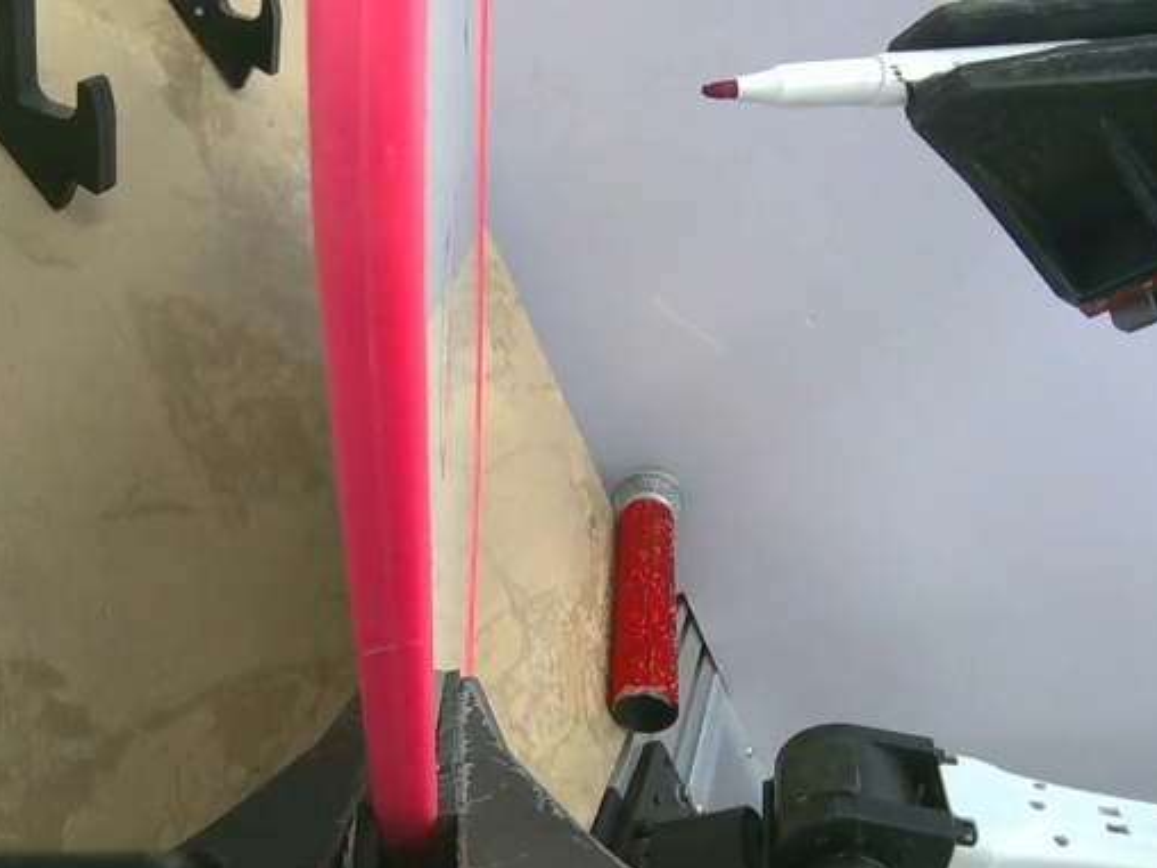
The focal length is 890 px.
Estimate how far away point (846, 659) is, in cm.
69.1
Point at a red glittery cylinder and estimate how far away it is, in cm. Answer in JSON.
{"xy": [650, 500], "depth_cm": 64.7}
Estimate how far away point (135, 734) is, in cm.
23.3
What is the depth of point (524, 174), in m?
0.626
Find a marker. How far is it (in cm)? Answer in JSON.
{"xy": [862, 80], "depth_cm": 17.7}
